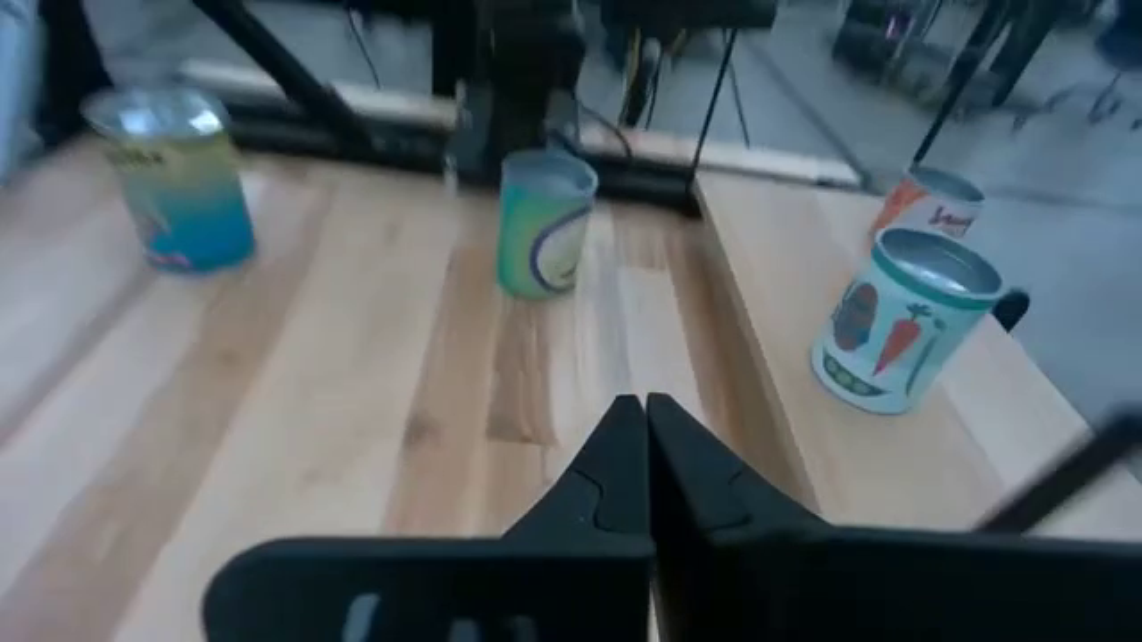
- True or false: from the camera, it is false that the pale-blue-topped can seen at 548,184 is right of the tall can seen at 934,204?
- True
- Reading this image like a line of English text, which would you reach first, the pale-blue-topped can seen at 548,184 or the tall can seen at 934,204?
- The pale-blue-topped can
